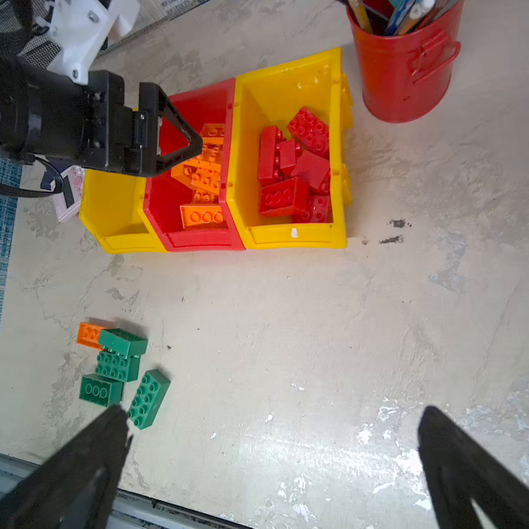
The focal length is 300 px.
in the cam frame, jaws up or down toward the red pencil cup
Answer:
up
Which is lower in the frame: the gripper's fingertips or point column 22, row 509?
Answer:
point column 22, row 509
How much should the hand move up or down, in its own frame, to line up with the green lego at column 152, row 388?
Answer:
down by 23.1 cm
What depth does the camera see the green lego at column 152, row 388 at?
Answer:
39.4 cm
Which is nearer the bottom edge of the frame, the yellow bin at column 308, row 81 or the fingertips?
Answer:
the fingertips
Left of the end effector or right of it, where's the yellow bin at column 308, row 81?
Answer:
right
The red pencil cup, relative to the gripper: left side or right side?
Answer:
right
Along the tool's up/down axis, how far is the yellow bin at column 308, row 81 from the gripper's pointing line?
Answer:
up by 10.5 cm
